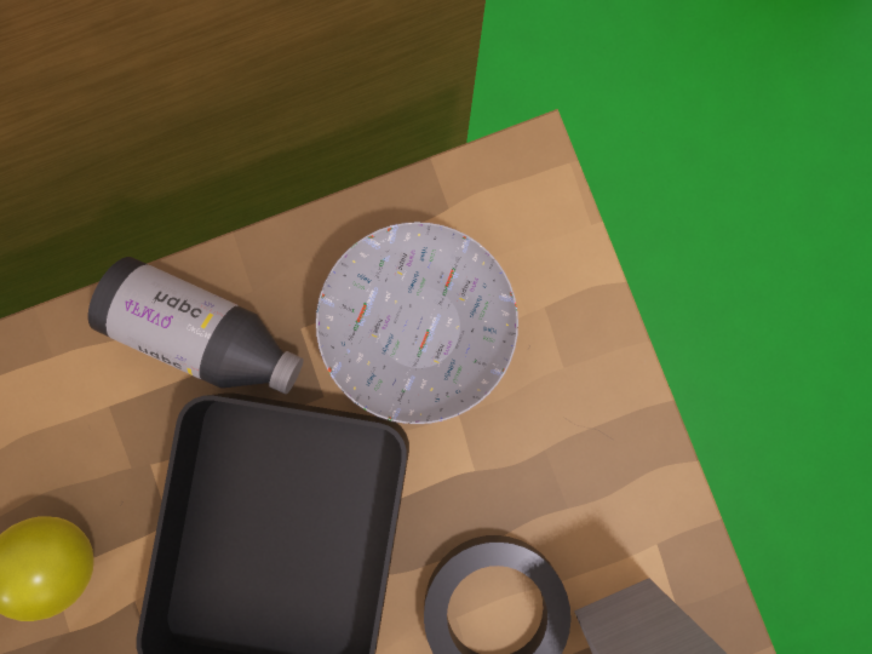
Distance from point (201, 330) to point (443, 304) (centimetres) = 18.5
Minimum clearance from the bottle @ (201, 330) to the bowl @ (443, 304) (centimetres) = 2.4
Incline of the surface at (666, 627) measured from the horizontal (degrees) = 90
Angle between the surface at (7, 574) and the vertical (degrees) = 82
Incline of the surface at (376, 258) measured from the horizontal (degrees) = 53
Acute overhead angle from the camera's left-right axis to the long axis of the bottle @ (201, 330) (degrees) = 24
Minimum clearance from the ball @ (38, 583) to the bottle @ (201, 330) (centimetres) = 13.8
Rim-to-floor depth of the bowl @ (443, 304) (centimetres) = 5.4
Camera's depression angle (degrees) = 87
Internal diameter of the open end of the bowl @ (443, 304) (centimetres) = 14.4
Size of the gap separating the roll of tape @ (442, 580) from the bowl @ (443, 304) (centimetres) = 10.4
